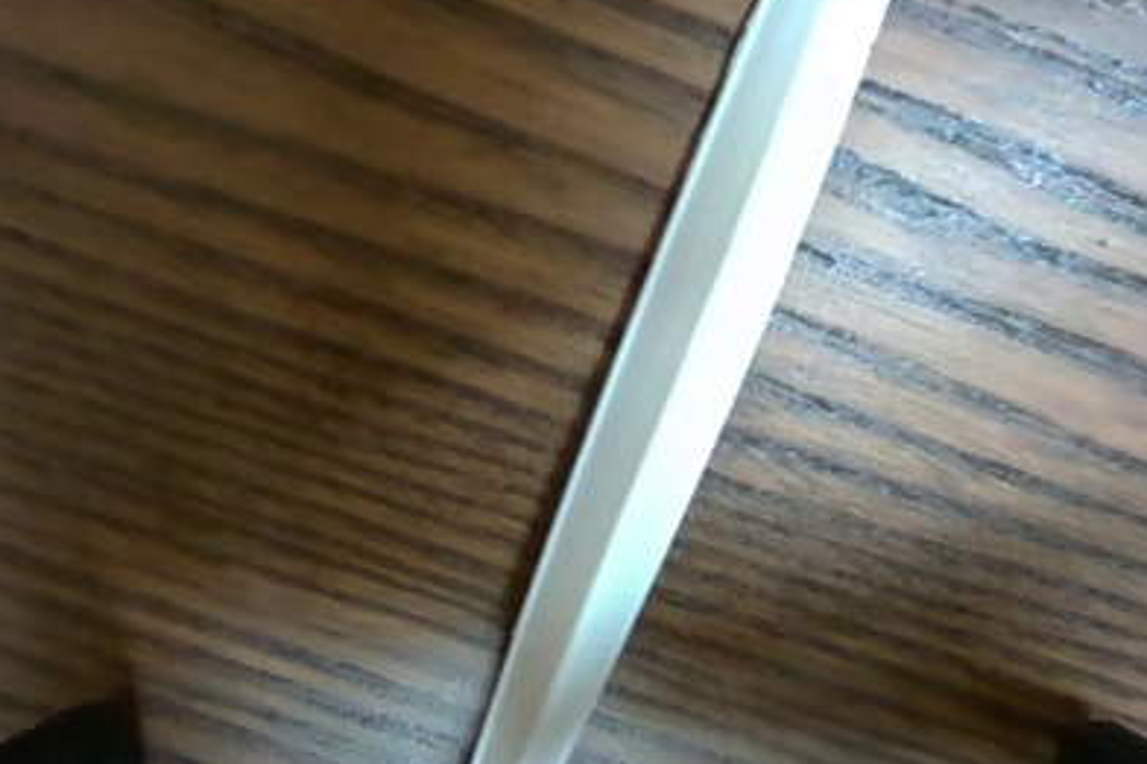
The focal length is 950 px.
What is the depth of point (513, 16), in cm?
7.9
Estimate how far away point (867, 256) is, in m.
0.083
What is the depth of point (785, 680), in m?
0.094
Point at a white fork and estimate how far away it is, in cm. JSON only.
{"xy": [782, 103], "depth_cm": 7.9}
